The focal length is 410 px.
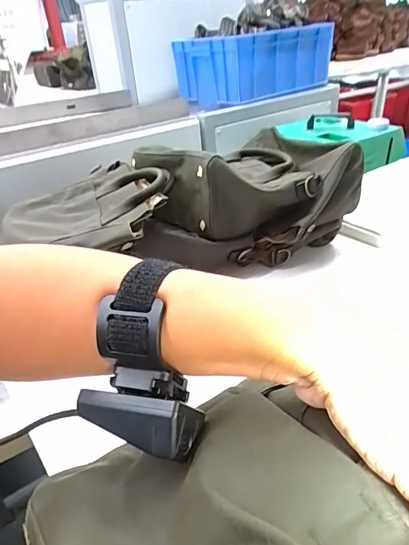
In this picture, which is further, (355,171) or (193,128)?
(193,128)

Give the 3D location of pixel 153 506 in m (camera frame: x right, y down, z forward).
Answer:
(-0.026, 0.118, 0.198)

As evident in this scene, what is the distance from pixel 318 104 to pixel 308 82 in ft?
0.319

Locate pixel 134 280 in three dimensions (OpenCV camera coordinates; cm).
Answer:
(-3.6, 0.5, 21.3)

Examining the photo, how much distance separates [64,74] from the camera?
2418 millimetres

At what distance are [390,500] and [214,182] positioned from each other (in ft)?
1.416

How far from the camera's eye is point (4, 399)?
0.468 meters

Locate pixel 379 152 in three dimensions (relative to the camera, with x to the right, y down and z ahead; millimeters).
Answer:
(495, -336, 1181)

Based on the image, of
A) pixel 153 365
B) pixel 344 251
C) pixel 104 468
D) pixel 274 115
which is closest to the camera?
pixel 153 365

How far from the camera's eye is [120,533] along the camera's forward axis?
187mm

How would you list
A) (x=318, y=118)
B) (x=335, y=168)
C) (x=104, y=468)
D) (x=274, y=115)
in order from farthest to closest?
(x=274, y=115)
(x=318, y=118)
(x=335, y=168)
(x=104, y=468)

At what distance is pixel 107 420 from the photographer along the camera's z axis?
22.3 centimetres

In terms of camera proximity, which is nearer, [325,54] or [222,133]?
[222,133]

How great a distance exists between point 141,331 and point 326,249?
57.8cm

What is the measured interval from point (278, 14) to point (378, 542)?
1.865 meters

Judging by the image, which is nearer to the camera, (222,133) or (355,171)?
(355,171)

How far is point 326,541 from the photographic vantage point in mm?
160

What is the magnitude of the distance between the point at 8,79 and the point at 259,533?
2.206 meters

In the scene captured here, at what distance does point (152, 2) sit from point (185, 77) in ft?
1.349

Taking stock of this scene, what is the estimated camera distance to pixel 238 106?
148.7 centimetres

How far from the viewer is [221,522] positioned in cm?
15.7

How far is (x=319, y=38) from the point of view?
1580 mm

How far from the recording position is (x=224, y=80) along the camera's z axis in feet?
4.830
